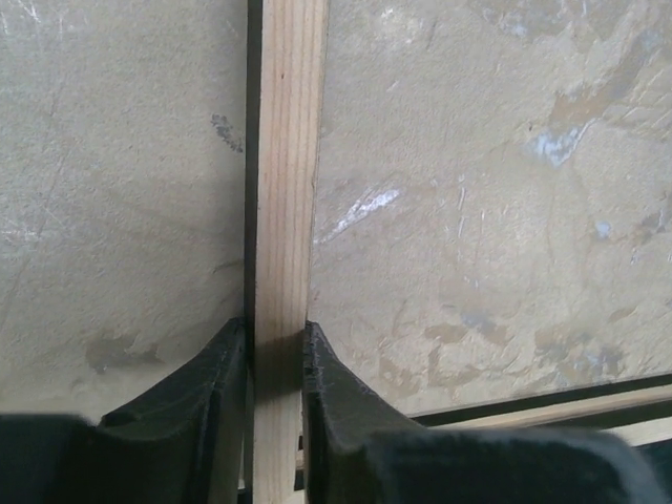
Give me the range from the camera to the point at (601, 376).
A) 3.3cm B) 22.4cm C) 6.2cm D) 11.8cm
B
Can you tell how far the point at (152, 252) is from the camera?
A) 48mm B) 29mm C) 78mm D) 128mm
D
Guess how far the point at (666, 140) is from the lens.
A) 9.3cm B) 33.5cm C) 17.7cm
C
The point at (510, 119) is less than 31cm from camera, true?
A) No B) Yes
B
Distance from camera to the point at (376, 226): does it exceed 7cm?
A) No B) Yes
B
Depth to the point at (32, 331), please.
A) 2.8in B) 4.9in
B
